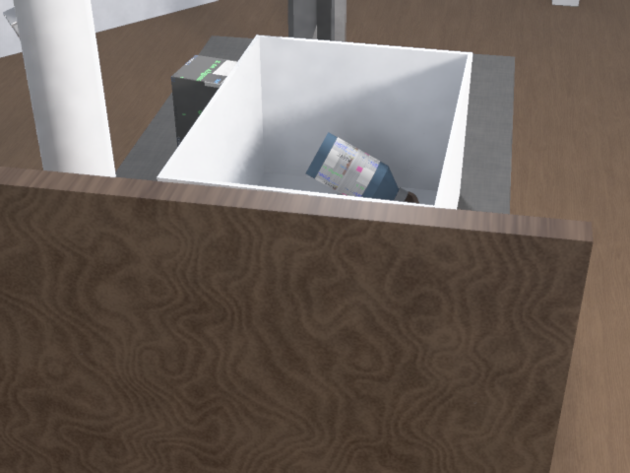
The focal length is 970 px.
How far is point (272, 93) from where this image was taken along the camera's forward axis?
1.393 meters

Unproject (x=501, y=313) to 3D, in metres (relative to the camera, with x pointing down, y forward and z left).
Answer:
(0.045, 0.562, -0.108)

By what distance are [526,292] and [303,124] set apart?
0.891m

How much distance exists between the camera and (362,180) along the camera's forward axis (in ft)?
4.324

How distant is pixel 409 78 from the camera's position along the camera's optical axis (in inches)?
52.51

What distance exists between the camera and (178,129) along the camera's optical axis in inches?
51.92

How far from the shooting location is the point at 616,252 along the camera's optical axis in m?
2.592

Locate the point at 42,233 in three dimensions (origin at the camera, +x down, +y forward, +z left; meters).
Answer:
(-0.002, 0.592, 0.166)

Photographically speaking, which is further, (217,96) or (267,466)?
(217,96)

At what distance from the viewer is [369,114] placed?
4.521 feet

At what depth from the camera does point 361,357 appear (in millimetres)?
600

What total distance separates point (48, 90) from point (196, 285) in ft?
1.337

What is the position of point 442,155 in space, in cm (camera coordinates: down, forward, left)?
(-11.6, 138.8, -18.3)

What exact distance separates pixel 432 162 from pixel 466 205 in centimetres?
7.9

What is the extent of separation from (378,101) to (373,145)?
0.070 metres

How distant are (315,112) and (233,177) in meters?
0.173

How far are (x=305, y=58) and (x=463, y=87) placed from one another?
0.250 metres

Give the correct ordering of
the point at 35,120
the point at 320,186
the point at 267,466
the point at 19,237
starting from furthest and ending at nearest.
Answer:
the point at 320,186 → the point at 35,120 → the point at 267,466 → the point at 19,237

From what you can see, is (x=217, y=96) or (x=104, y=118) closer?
(x=104, y=118)

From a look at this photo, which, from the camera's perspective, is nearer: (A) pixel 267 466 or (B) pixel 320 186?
(A) pixel 267 466

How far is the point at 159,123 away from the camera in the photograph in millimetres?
1610

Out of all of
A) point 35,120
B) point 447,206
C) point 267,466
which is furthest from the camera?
point 447,206

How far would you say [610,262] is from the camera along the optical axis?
2554mm
